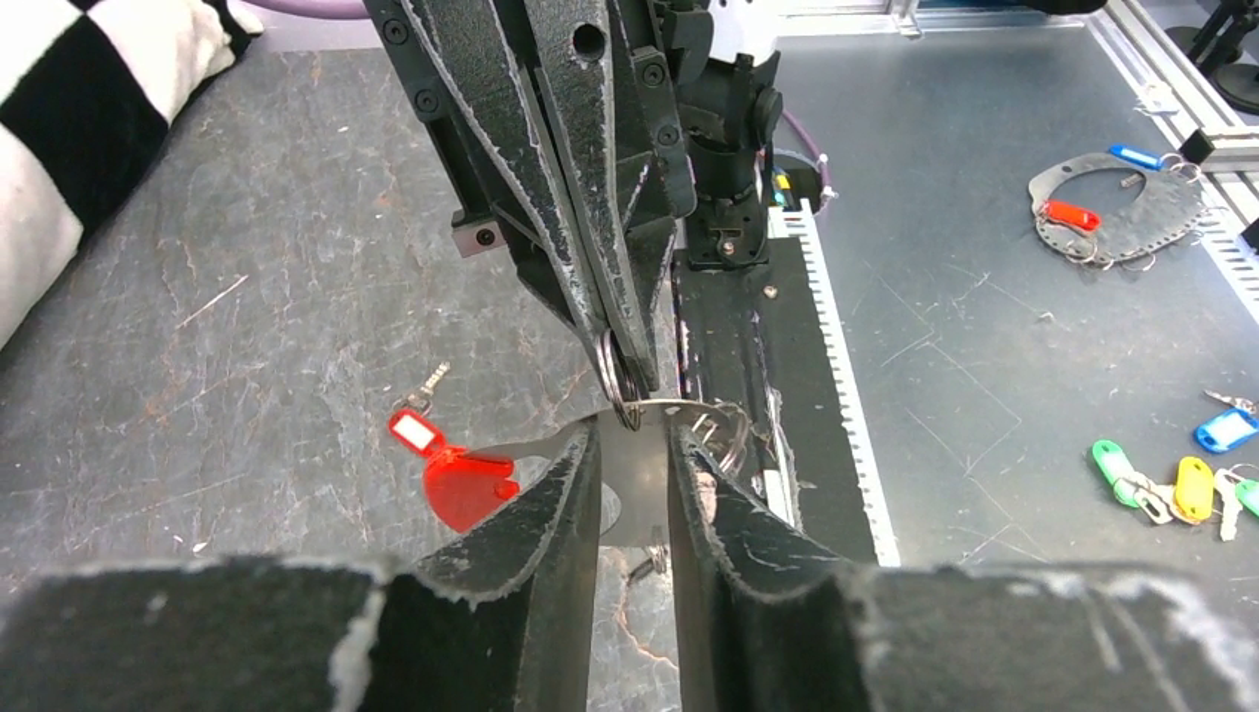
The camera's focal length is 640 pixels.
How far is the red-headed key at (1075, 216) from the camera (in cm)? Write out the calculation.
Physical size ≈ 4.8 cm
Edge pixels: (1043, 208), (1099, 223)
Size in the image = √((1099 − 1043)² + (223 − 208)²) = 58 px
Distance = focal length × physical size / size in the image = 640 × 4.8 / 58 = 53.0 cm
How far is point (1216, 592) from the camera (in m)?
0.399
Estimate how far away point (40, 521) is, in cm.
43.4
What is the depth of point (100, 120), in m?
0.552
